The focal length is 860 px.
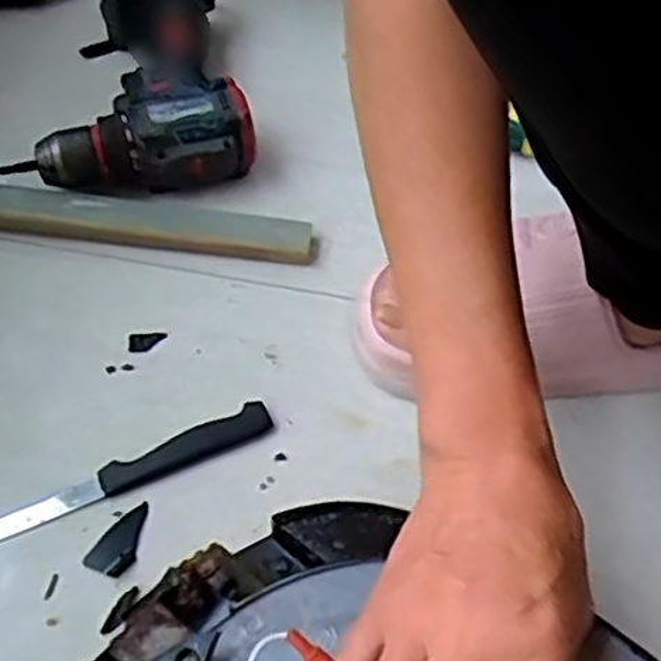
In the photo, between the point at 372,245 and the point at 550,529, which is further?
the point at 372,245

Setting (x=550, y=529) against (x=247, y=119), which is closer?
(x=550, y=529)

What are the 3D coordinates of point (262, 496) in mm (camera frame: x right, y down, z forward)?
(-39, 94, 486)

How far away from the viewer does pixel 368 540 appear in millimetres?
436

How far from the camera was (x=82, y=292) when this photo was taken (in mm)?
551

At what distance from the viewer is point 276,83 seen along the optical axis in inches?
29.02

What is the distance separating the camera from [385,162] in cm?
36.1

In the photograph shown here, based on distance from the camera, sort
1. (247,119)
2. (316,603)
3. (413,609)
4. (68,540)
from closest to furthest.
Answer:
(413,609) < (316,603) < (68,540) < (247,119)

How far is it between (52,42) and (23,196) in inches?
7.83

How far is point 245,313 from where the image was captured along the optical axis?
0.55 metres

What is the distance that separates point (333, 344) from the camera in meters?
0.55

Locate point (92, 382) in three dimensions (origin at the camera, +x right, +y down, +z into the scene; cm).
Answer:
(-14.3, 3.1, 51.4)

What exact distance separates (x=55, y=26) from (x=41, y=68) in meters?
0.04

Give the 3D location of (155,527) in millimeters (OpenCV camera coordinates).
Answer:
(-95, 107, 465)

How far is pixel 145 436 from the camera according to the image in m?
0.49

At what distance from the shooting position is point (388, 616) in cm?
32.3

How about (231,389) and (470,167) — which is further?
(231,389)

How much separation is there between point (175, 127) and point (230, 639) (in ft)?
1.11

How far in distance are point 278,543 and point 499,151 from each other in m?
0.23

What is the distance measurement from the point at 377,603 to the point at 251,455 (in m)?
0.18

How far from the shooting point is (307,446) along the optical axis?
504 mm

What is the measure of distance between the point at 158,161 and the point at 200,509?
0.23 m

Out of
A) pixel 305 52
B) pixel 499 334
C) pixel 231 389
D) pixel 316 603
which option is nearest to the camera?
pixel 499 334
